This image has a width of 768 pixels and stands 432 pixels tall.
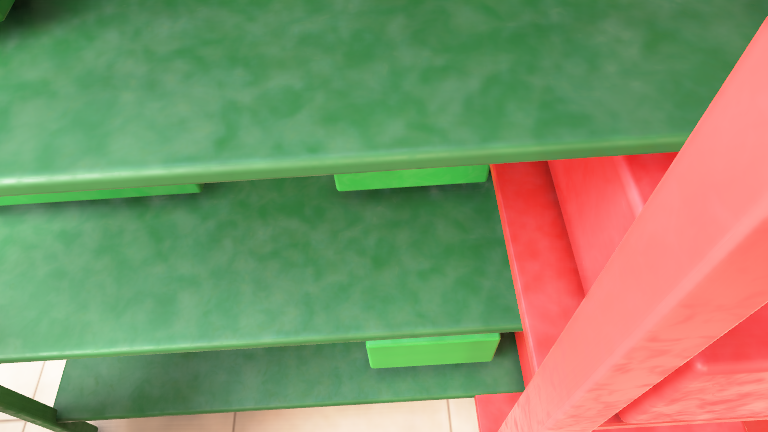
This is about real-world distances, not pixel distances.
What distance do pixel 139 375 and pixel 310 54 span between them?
3.585 ft

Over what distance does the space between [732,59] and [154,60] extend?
0.639m

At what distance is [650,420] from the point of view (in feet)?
2.088

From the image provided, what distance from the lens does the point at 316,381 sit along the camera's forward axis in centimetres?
131.5

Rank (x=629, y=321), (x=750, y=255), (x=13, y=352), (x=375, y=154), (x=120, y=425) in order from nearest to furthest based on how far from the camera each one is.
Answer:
(x=750, y=255) < (x=629, y=321) < (x=375, y=154) < (x=13, y=352) < (x=120, y=425)

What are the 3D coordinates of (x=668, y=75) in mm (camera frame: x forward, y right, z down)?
(555, 300, -148)

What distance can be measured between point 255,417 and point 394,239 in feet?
2.587

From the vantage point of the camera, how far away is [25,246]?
41.31 inches

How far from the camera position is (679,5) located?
2.026 feet

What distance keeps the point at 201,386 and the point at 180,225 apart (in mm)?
487

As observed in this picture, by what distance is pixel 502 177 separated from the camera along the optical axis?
870 millimetres

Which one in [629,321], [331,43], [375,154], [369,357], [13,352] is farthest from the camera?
[369,357]

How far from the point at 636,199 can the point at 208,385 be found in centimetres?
112.4

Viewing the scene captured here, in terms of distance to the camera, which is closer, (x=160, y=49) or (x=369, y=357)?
(x=160, y=49)

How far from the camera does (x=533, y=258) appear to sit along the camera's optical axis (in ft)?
2.575

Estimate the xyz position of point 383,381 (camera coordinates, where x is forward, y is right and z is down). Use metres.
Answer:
(1.307, -0.001, 0.411)

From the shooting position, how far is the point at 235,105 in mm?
561

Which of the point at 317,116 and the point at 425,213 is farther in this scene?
the point at 425,213

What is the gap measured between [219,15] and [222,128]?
0.191 meters

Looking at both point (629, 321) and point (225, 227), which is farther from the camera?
point (225, 227)

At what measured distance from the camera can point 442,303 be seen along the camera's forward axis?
0.941 meters

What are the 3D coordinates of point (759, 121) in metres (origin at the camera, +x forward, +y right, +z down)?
(0.206, 0.147, -0.037)

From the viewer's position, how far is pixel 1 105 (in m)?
0.577
